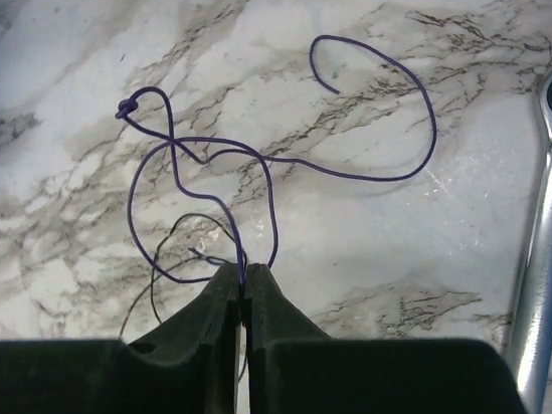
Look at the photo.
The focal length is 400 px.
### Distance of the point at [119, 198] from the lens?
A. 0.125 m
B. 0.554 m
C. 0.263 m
C

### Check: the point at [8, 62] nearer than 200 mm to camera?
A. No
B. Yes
A

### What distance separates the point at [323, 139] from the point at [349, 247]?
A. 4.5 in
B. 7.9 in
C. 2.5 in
C

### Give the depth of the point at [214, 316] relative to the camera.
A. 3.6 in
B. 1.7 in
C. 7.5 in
A

